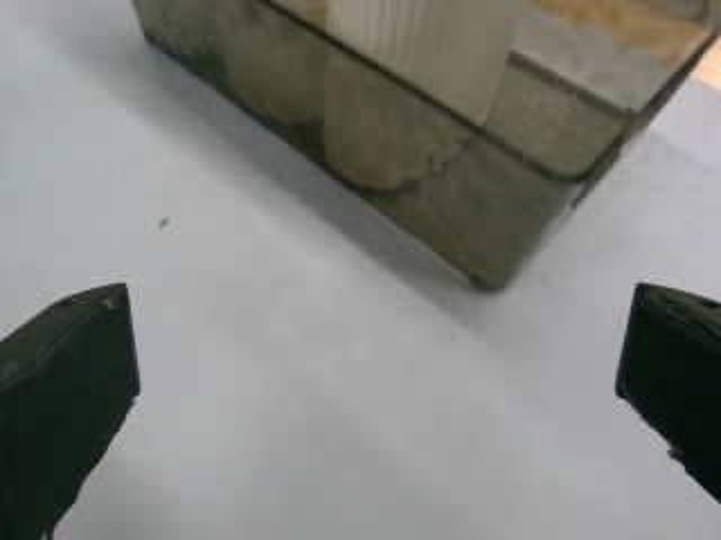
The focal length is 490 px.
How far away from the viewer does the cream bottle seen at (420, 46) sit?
Roughly 172 mm.

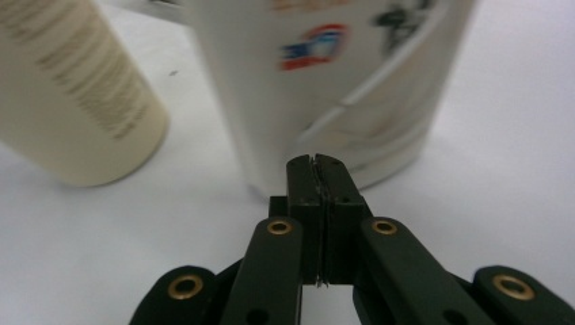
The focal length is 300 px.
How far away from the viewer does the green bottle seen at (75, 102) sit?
Roughly 134 mm.

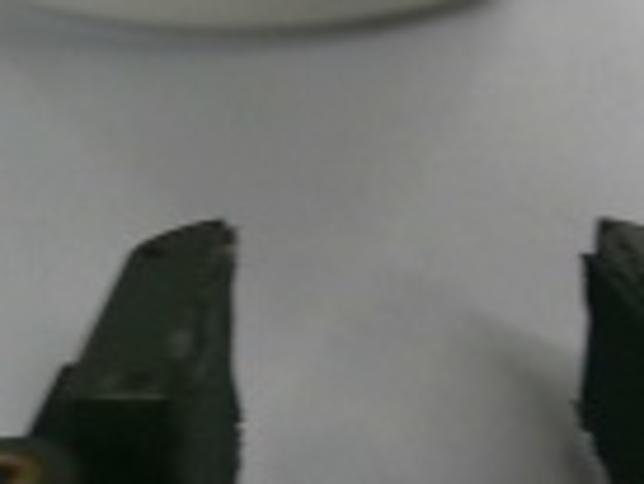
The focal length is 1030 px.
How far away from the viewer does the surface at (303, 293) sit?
Roughly 127 mm.

